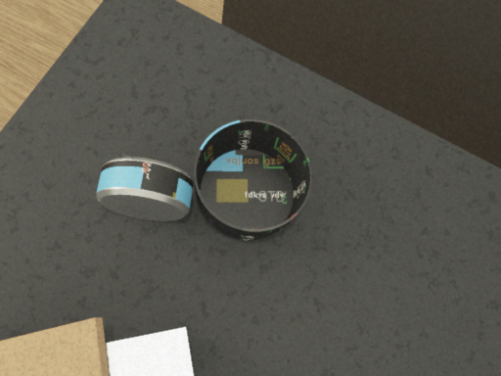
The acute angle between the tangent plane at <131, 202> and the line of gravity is 0°.
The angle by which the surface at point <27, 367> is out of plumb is 66°.
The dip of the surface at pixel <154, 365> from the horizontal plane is 0°.
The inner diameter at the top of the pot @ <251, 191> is 4 inches.
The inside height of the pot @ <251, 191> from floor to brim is 2 inches.
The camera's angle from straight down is 20°.
